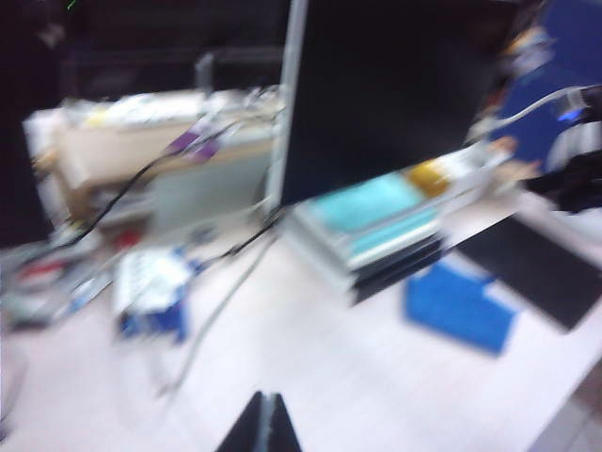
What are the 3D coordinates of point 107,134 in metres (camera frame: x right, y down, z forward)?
(-0.382, -0.176, 0.814)

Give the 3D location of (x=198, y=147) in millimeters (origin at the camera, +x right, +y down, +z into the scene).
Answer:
(-215, -154, 827)

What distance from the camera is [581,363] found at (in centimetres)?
74.1

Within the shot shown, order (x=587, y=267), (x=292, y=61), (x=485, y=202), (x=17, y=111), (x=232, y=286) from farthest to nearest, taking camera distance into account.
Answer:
(x=485, y=202)
(x=587, y=267)
(x=232, y=286)
(x=292, y=61)
(x=17, y=111)

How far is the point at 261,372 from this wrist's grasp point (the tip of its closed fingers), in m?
0.555

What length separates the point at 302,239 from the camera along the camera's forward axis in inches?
31.92

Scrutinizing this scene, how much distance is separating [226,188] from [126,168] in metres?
0.171

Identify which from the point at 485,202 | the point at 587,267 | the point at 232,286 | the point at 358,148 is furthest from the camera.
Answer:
the point at 485,202

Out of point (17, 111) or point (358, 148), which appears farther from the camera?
point (358, 148)

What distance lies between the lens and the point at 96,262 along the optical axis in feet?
2.373

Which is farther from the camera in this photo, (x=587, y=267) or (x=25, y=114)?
(x=587, y=267)

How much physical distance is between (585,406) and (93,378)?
5.589 feet

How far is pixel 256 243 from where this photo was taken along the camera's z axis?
0.841 metres

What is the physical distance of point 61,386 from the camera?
553mm

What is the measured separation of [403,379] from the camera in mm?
652

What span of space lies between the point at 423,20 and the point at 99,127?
0.616m

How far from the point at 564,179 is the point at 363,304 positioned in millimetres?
398

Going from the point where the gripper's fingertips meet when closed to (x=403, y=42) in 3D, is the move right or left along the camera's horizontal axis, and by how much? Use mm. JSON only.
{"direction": "right", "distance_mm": 142}

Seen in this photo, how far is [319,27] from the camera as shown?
497 mm

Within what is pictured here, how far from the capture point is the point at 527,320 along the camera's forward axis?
0.805 metres

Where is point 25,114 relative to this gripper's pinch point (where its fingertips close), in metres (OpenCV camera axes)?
(-0.212, -0.126, 0.240)

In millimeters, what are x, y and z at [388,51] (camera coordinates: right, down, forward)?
(111, -244, 594)

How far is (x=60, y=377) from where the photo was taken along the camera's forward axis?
56.3 cm

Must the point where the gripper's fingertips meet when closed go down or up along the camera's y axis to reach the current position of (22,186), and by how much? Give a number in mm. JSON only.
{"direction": "up", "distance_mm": 72}

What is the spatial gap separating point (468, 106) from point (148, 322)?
27.30 inches

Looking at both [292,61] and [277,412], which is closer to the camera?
[277,412]

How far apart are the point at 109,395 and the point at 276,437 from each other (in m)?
0.566
